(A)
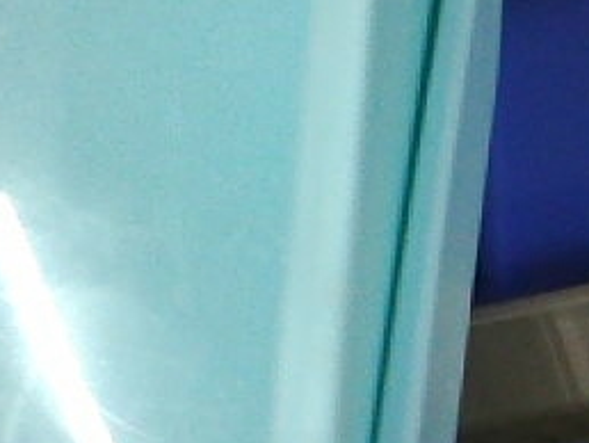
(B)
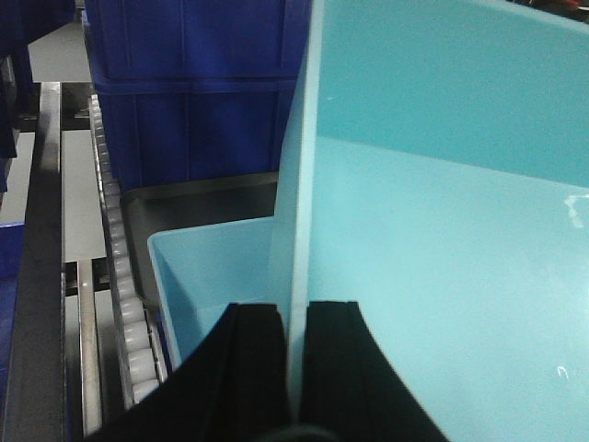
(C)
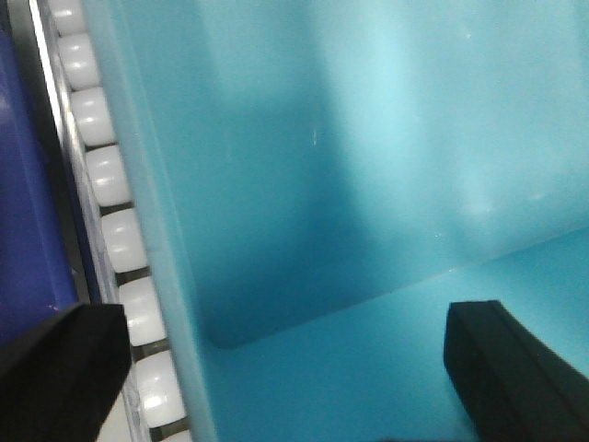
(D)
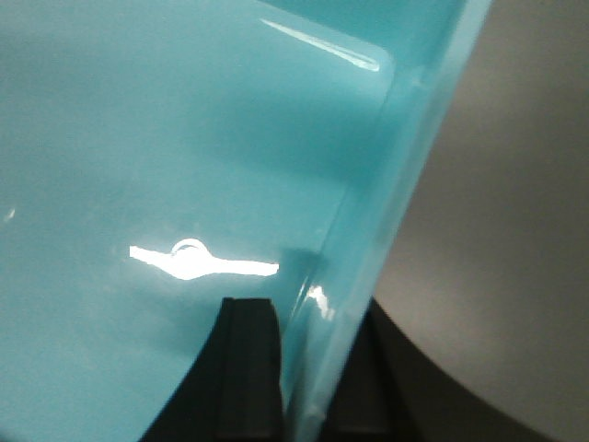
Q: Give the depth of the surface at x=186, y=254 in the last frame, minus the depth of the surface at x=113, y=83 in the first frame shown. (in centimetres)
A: -4.2 cm
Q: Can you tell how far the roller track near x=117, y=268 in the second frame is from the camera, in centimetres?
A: about 56.4 cm
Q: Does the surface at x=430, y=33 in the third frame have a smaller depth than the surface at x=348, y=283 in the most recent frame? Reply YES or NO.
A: NO
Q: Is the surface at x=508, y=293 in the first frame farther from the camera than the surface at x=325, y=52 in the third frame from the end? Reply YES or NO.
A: YES
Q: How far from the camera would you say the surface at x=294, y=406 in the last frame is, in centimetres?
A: about 8.3 cm
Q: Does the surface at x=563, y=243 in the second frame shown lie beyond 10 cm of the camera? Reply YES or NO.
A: YES
